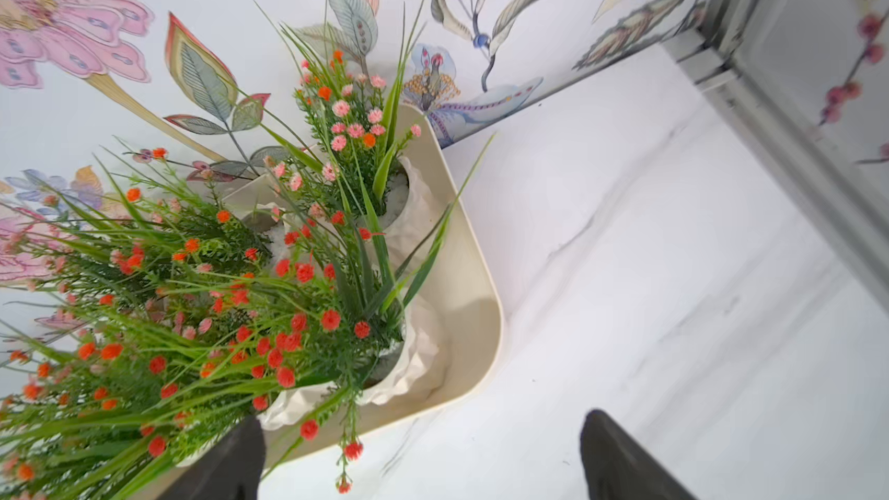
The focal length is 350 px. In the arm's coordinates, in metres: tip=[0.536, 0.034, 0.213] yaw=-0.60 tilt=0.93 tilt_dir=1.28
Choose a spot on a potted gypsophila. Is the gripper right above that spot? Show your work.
Potted gypsophila: pixel (242, 330)
Going straight down, the gripper lands at: (517, 418)
Error right in the image ≈ -0.151 m
Error up in the image ≈ 0.047 m
Image right, in the arm's axes = (cos(yaw), sin(yaw)) = (cos(-0.60), sin(-0.60)) = (0.825, -0.565)
Image up, in the arm's axes = (-sin(yaw), cos(yaw)) = (0.565, 0.825)
Move = error right × image right + error up × image up = -0.151 × (0.825, -0.565) + 0.047 × (0.565, 0.825) = (-0.098, 0.124) m
New position = tip + move = (0.536, 0.034) + (-0.098, 0.124) = (0.438, 0.158) m
Distance to move = √((-0.098)² + 0.124²) = 0.158 m
Lined up (within 0.02 m)? 0.158 ≥ 0.02, so no
